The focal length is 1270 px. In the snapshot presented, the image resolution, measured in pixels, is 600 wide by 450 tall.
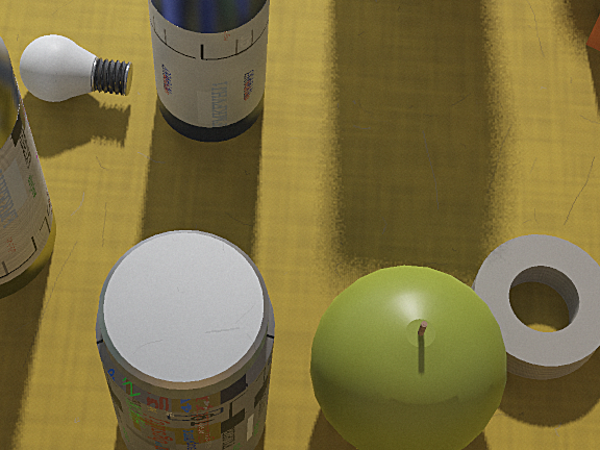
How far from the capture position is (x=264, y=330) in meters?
0.437

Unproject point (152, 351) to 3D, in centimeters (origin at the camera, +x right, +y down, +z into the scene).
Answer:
(-5.0, 4.3, 43.0)

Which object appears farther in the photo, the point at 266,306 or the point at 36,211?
the point at 36,211

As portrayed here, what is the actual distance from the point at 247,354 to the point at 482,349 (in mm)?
114

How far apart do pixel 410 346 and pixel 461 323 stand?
24mm

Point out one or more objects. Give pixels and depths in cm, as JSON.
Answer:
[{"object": "jar", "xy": [186, 353], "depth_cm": 43.0}, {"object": "bottle", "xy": [208, 10], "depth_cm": 51.1}, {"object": "bulb", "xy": [70, 70], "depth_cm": 59.4}]

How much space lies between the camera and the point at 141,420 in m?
0.466

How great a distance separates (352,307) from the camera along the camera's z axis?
0.510 metres

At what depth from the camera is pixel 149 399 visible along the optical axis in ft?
1.450

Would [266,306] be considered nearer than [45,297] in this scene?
Yes

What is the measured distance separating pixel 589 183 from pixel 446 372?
0.166 m

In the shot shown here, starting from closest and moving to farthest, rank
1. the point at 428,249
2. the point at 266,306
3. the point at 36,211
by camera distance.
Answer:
the point at 266,306 → the point at 36,211 → the point at 428,249

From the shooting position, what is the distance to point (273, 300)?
1.902 feet

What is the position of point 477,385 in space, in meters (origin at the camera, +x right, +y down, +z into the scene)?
(0.070, 0.063, 0.499)

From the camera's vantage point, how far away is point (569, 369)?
0.564 meters

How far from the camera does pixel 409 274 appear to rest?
0.517 meters

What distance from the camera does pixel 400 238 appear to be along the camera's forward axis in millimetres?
596

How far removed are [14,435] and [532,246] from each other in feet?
0.800
